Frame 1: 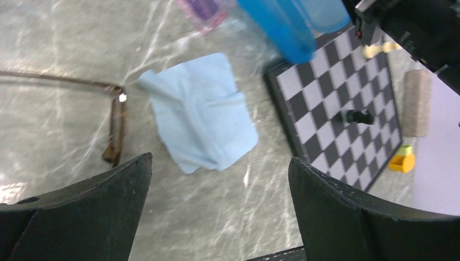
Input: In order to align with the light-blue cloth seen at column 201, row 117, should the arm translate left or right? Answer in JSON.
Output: {"estimate": "left"}
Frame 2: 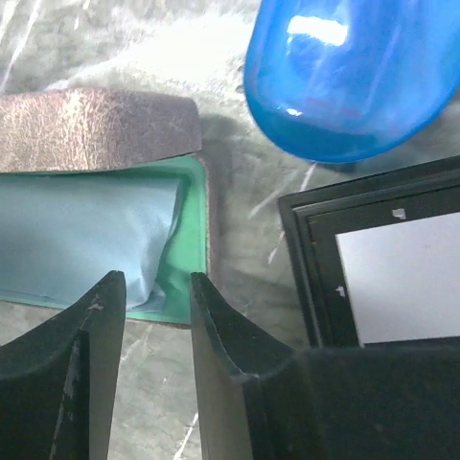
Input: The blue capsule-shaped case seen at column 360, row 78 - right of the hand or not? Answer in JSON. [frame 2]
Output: {"estimate": true}
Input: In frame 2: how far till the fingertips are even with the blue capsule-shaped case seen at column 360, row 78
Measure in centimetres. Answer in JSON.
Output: {"estimate_cm": 1.6}
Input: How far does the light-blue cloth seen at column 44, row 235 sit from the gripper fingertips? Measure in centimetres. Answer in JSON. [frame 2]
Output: {"estimate_cm": 6.0}
